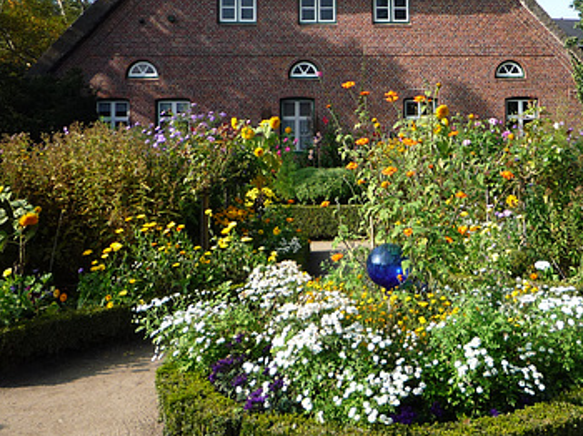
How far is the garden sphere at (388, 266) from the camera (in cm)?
468.8
